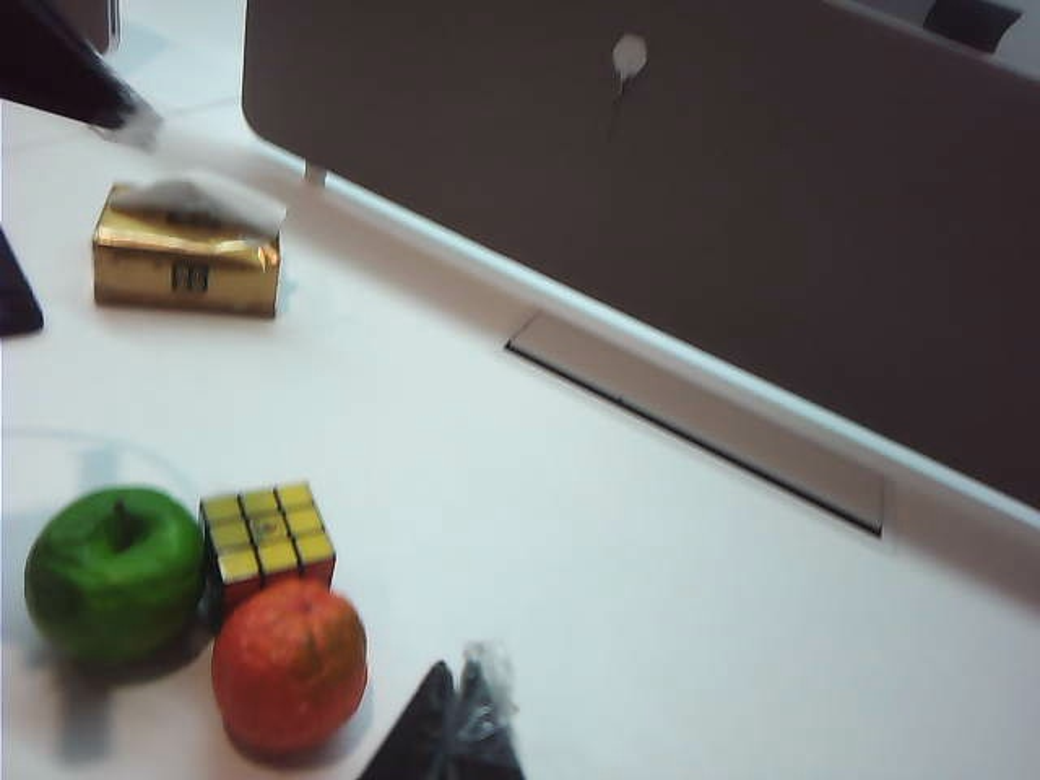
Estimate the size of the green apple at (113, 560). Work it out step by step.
True size ≈ 8.2 cm
Edges: (113, 488), (113, 662)
Apparent size = 662 − 488 = 174 px
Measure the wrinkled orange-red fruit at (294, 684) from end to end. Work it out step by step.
True size ≈ 7.4 cm
Edges: (271, 587), (310, 747)
Apparent size = √((310 − 271)² + (747 − 587)²) = 165 px
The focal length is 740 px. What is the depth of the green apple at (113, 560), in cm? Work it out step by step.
Distance = focal length × true size ÷ apparent size = 740 × 8.2 ÷ 174 = 34.9 cm
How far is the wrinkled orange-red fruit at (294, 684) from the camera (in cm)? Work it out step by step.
Distance = focal length × true size ÷ apparent size = 740 × 7.4 ÷ 165 = 33.2 cm
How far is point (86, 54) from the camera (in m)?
0.230
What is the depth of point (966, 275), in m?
0.632
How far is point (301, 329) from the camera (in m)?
0.636
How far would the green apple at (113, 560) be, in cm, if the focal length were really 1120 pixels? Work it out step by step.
Distance = focal length × true size ÷ apparent size = 1120 × 8.2 ÷ 174 = 52.8 cm
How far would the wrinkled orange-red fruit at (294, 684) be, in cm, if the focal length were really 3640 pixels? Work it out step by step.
Distance = focal length × true size ÷ apparent size = 3640 × 7.4 ÷ 165 = 163.2 cm
